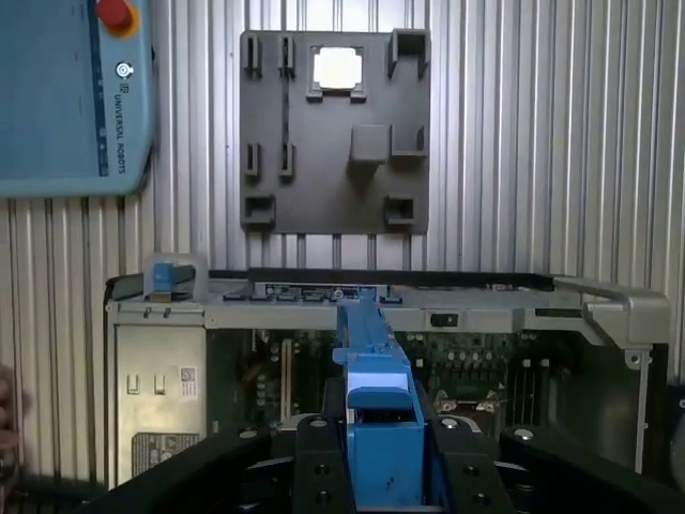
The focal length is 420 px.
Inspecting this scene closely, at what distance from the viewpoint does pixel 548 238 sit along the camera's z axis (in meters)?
0.47

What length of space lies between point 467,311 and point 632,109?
13.83 inches

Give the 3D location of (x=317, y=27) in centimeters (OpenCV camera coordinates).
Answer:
(-2.7, -25.4, 45.4)

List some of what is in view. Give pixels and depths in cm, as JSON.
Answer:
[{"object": "blue teach pendant", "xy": [64, 96], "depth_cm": 42.6}]

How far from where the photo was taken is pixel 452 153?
1.522ft

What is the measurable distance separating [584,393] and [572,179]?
23.0 cm

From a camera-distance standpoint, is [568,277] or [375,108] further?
[375,108]

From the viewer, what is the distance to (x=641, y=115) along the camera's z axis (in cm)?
46.7

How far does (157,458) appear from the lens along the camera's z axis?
1.017 feet

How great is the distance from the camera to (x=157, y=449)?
1.016 ft

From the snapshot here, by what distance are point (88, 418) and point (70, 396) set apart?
0.106ft

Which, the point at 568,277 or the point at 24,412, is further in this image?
the point at 24,412

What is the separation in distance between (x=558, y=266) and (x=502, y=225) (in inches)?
3.12

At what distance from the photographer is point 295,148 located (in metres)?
0.46

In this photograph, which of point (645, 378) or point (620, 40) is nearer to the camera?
point (645, 378)

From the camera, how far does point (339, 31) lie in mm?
452

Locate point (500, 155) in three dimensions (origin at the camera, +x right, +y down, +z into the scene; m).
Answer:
(0.176, -0.118, 0.465)

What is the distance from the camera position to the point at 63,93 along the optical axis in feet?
1.40
